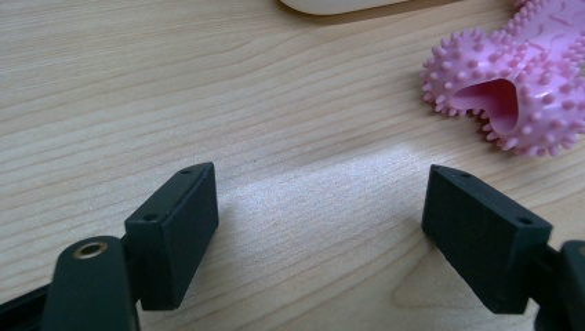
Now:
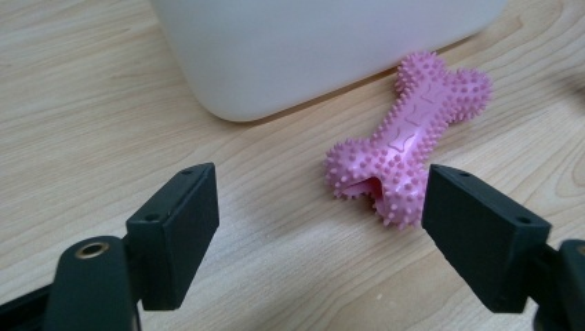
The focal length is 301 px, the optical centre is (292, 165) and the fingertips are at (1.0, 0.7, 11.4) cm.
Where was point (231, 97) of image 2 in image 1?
out of view
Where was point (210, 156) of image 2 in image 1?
[270, 50]
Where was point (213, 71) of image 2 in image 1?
out of view
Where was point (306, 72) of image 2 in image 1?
out of view
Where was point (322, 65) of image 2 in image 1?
out of view
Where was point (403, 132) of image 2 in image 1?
[548, 30]
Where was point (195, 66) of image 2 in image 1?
out of view
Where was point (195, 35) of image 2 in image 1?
out of view
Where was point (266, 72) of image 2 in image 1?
out of view
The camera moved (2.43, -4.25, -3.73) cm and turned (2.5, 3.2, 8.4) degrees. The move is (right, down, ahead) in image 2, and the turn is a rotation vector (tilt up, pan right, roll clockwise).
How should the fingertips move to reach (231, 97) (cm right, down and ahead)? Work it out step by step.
In image 1: out of view, so can't triangulate
Depth ~ 16.9 cm
Right of the camera = (x - centre x) * depth / focal length = (231 - 292) * 16.9 / 301 = -3.4 cm
Down from the camera = (y - centre y) * depth / focal length = (97 - 165) * 16.9 / 301 = -3.8 cm
Offset = (right, down, depth) - fingertips = (-3.4, -3.8, 16.9) - (1.0, 0.7, 11.4) = (-4.4, -4.5, 5.5) cm
If I closed now, would that point be between the fingertips? no
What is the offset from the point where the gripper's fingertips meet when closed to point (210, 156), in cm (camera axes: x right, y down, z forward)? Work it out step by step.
In image 1: (270, 50)
Lens distortion: small
With the camera's turn undone = (270, 50) rotated by (-2.5, -3.2, -8.4) degrees = (238, 70)
Parallax in y = 70 - 156 = -86 px
Pixels from centre = 70 - 165 = -95 px
Depth = (focal length * move down - pixels from centre * move ahead) / parallax = (301 * (-4.25) - (-95) * (-3.73)) / (-86) = (-1279.25 - 354.35) / (-86) = -1633.6 / (-86) = 19.0 cm
Right of the camera = (x - centre x) * depth / focal length = (210 - 292) * 19.0 / 301 = -5.2 cm
Down from the camera = (y - centre y) * depth / focal length = (156 - 165) * 19.0 / 301 = -0.6 cm
Offset = (right, down, depth) - fingertips = (-5.2, -0.6, 19.0) - (1.0, 0.7, 11.4) = (-6.2, -1.3, 7.6) cm
If I closed now, would that point be between the fingertips? no
